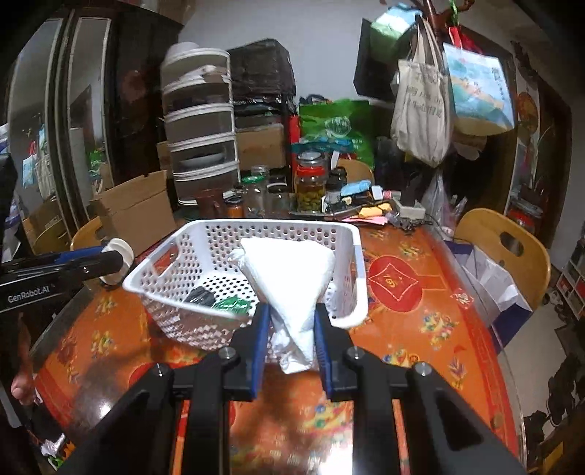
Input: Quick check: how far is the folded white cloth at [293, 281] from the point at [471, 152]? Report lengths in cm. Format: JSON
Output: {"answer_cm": 95}
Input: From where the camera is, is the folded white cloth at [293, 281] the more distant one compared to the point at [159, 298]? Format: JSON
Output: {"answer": false}
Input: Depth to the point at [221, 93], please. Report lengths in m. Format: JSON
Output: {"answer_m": 0.56}
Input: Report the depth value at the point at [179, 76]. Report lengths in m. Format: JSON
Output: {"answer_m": 0.47}
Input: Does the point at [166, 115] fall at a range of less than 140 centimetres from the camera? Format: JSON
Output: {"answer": true}
